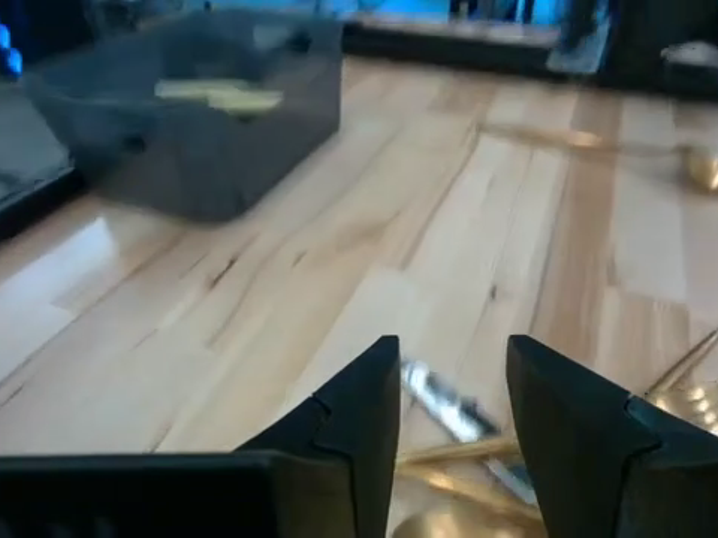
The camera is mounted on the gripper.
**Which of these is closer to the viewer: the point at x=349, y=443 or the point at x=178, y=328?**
point at x=349, y=443

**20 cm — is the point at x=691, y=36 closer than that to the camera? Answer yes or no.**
No.

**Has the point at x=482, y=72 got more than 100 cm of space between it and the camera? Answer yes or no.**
No.

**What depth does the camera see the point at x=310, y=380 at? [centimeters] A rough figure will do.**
23

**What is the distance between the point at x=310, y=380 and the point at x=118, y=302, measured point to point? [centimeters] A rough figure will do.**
13

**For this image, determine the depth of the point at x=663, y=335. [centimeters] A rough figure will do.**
23

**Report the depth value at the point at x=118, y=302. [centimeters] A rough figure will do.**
28

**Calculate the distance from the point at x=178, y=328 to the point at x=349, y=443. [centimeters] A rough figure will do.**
22

